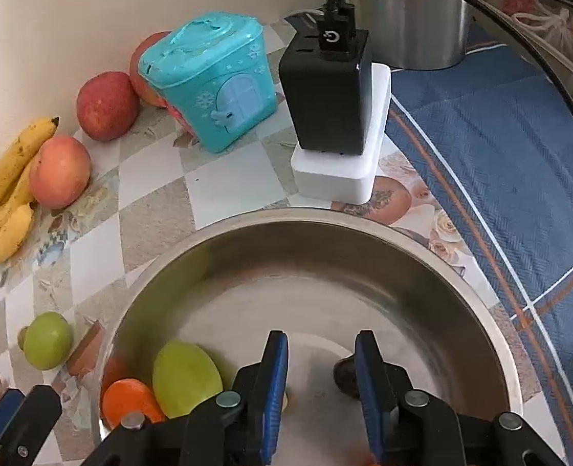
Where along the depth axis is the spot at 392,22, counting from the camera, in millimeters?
219 mm, roughly.
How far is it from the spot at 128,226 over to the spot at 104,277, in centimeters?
It's about 4.5 cm.
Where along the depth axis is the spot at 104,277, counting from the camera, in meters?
I'd say 0.215 m.
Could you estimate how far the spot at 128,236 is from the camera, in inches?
About 8.9 in.
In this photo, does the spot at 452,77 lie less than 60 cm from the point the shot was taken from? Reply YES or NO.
YES
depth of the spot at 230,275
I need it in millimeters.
Somewhere near 180 mm.
